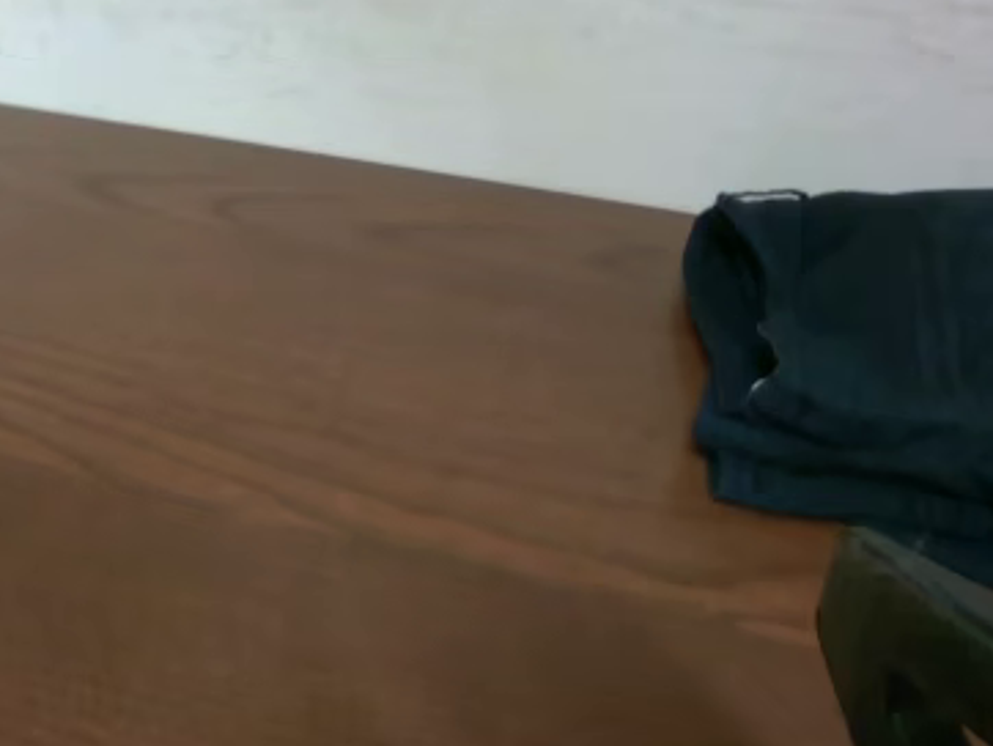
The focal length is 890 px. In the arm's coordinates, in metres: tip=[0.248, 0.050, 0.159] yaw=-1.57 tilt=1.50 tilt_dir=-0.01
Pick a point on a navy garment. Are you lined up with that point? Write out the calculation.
Navy garment: pixel (983, 382)
Going straight down, the gripper lands: below the image
Offset right in the image ≈ 0.282 m
Offset up in the image ≈ 0.267 m
Image right, in the arm's axes = (cos(yaw), sin(yaw)) = (cos(-1.57), sin(-1.57)) = (0.001, -1.000)
Image up, in the arm's axes = (-sin(yaw), cos(yaw)) = (1.000, 0.001)
Move = offset right * image right + offset up * image up = 0.282 * (0.001, -1.000) + 0.267 * (1.000, 0.001) = (0.267, -0.282) m
New position = tip + move = (0.248, 0.050) + (0.267, -0.282) = (0.515, -0.232) m
Length of the move = sqrt(0.267^2 + (-0.282)^2) = 0.388 m
Lined up (within 0.02 m)? 0.388 >= 0.02, so no
